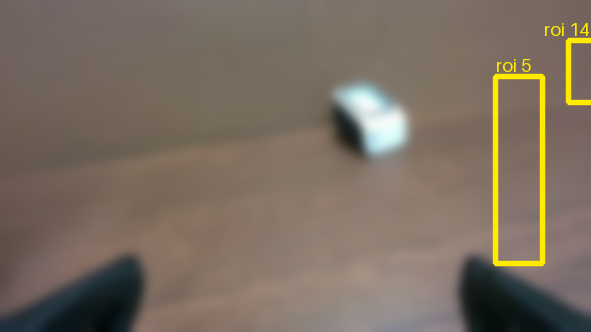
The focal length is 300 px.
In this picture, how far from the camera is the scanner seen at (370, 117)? 49.8cm or so.
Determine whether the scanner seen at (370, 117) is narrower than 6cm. No
